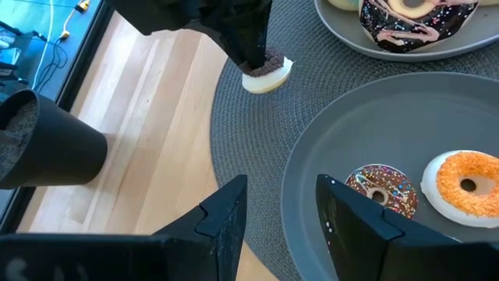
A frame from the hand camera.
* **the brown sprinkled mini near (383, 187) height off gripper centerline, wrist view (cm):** down: 3.7
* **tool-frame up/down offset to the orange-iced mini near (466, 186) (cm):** down: 2.9
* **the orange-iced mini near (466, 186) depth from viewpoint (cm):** 16.8
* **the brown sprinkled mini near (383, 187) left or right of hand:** right
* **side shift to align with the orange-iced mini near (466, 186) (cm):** right: 13.4
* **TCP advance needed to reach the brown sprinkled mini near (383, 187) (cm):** 6.4
